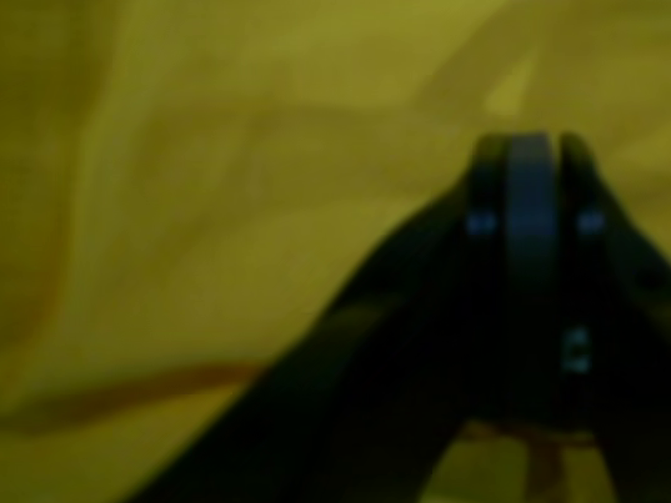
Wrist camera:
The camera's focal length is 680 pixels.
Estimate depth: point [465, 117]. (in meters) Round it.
0.15
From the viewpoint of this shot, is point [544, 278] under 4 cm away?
No.
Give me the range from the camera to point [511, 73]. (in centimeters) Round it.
15
